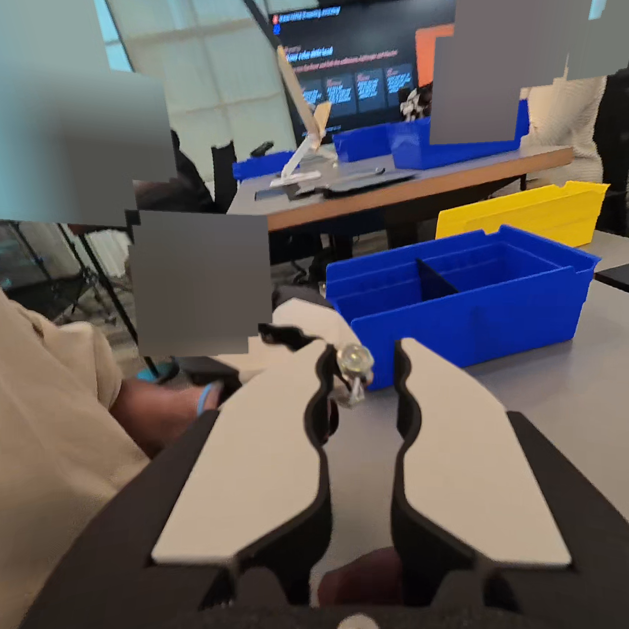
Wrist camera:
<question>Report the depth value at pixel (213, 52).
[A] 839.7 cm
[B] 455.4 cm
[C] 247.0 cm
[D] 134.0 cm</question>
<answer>B</answer>
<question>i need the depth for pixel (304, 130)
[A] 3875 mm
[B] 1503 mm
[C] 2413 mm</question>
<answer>A</answer>
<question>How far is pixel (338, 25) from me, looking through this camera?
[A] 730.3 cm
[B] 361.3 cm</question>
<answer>B</answer>
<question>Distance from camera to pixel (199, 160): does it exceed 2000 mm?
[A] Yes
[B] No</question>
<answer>A</answer>
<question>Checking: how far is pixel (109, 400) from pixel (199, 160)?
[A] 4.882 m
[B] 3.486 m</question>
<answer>A</answer>
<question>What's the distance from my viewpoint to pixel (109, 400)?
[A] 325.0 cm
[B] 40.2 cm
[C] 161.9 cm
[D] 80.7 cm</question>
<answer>B</answer>
